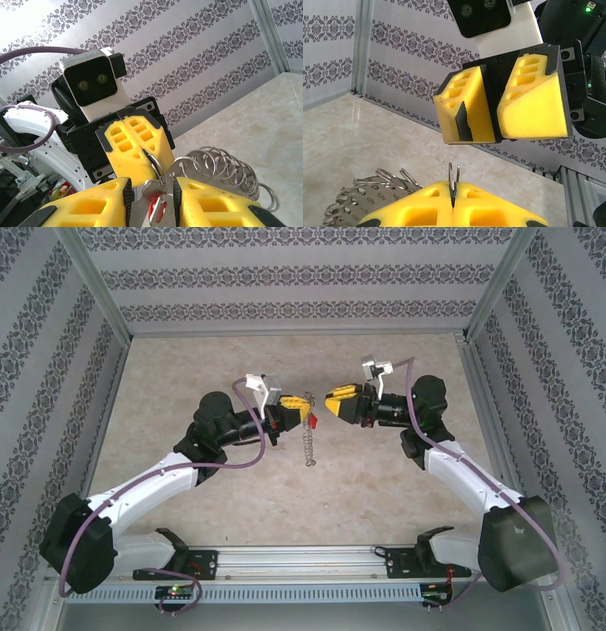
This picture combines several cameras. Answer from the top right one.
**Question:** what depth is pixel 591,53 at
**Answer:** I'd say 0.232 meters.

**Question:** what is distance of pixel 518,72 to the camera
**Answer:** The camera is 0.136 meters from pixel 518,72.

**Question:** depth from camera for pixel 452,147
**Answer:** Its depth is about 0.653 meters.

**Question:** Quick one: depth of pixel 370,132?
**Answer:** 0.618 meters from the camera.

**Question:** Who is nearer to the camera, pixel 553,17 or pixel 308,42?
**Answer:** The nearer one is pixel 553,17.

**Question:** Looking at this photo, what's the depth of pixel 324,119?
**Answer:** Somewhere near 0.615 meters.

